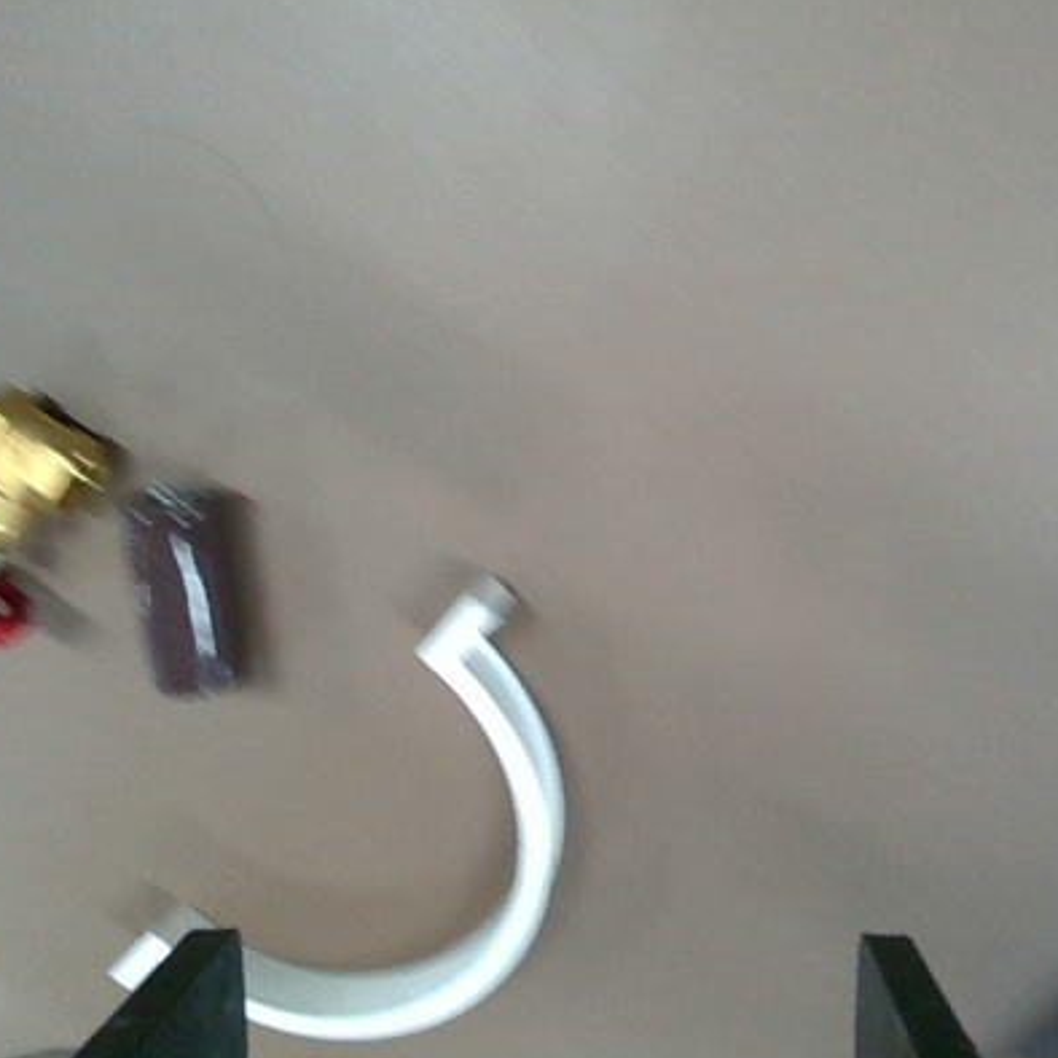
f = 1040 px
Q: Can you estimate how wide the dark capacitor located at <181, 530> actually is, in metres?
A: 0.031 m.
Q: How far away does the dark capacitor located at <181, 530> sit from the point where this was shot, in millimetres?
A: 311 mm.
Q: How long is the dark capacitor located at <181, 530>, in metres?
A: 0.064 m.
